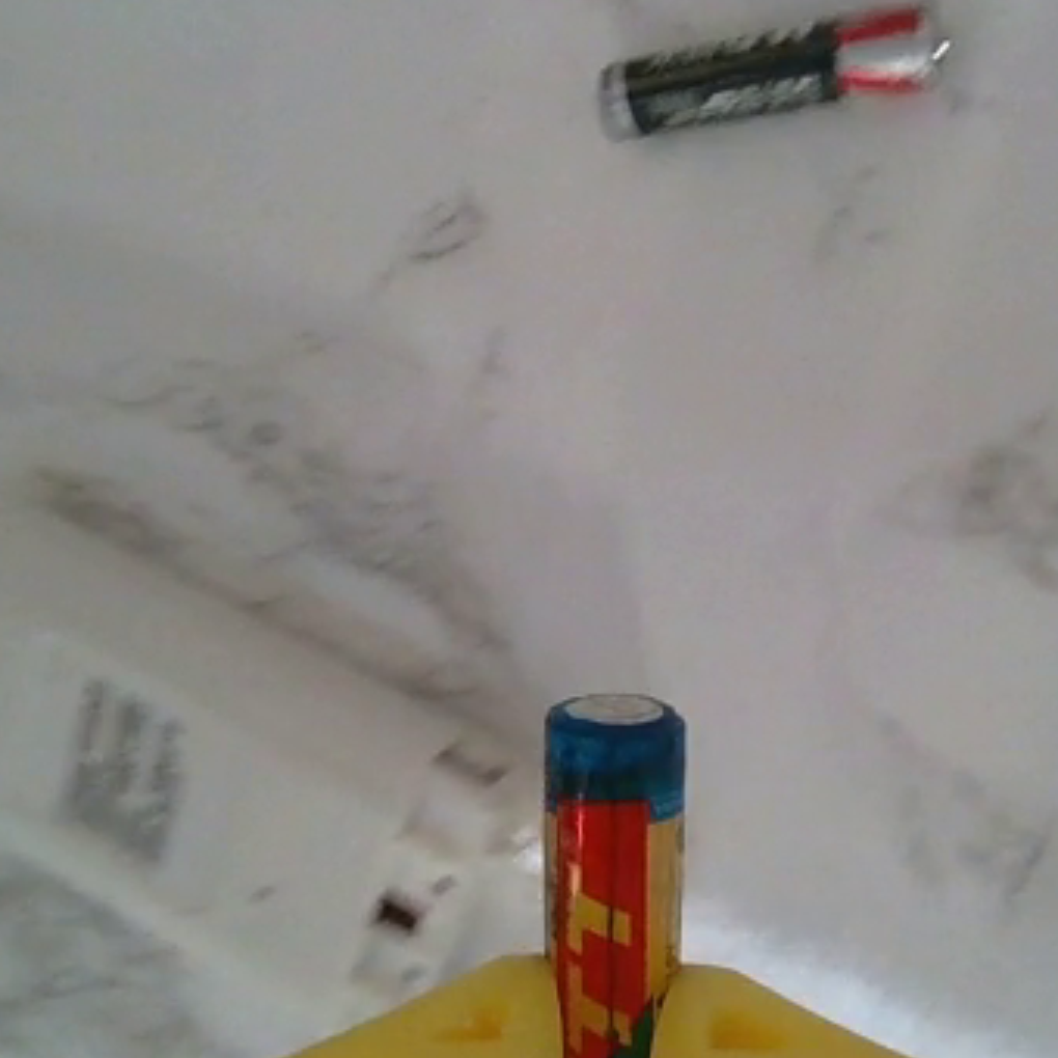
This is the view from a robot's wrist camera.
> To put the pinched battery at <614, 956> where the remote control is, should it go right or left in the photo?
left
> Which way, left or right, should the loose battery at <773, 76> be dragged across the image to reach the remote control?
left
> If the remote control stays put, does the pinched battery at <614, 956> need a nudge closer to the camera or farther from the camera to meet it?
farther
